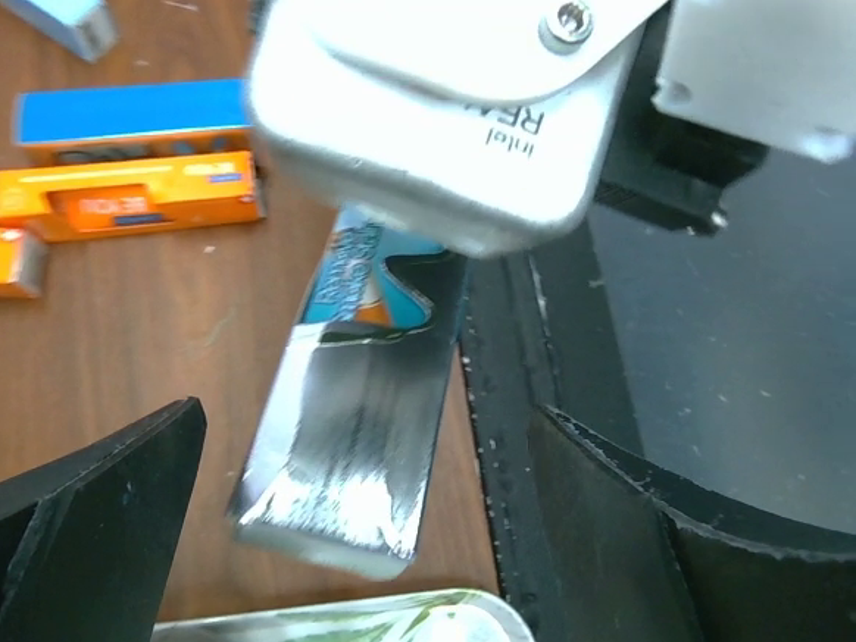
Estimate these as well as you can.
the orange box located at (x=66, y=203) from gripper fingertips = 31.2 cm
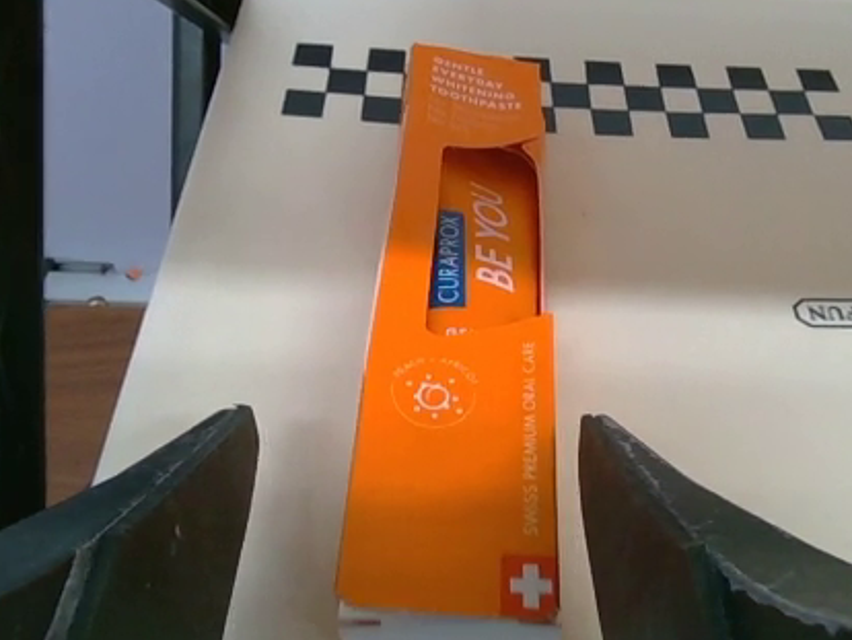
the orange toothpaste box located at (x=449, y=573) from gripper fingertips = 2.9 cm
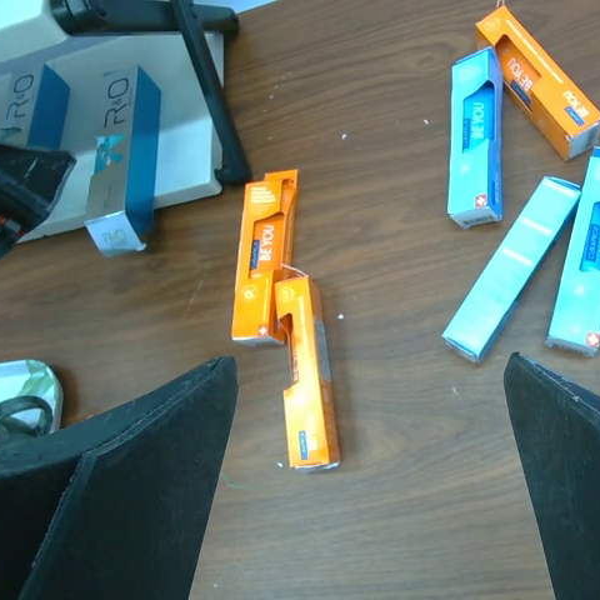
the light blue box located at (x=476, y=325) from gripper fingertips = 24.5 cm
